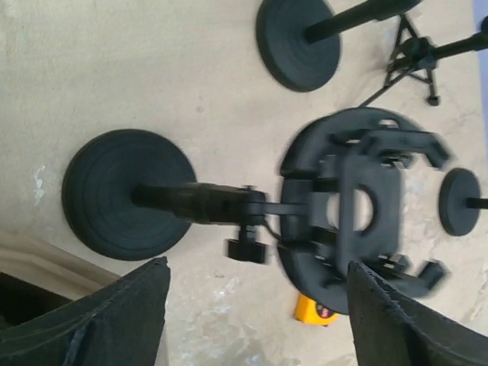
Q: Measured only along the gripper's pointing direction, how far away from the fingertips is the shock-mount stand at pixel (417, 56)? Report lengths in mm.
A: Looks like 349 millimetres.
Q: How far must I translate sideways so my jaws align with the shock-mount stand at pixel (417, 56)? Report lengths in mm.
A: 170 millimetres right.
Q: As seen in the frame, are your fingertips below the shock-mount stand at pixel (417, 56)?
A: Yes.
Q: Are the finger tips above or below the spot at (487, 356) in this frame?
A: The finger tips appear above the spot at (487, 356) in the frame.
